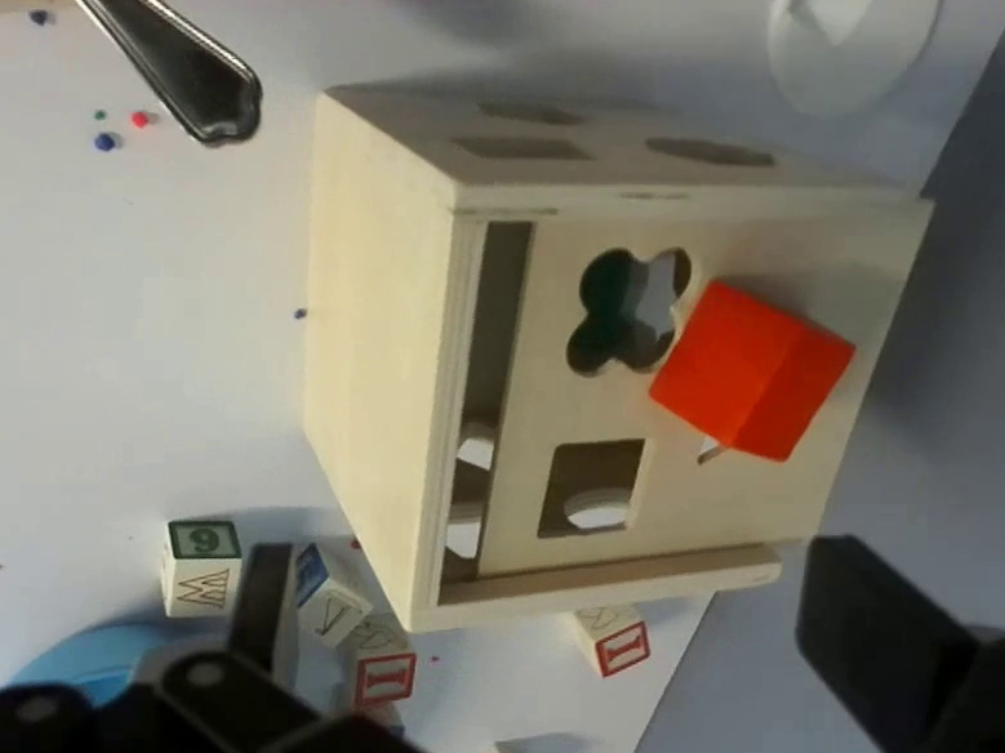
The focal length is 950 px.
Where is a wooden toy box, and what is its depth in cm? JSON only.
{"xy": [370, 312], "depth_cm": 30.5}
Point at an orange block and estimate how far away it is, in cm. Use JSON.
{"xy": [750, 370], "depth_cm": 26.3}
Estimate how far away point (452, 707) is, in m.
0.529
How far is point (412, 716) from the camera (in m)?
0.522
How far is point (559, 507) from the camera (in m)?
0.312
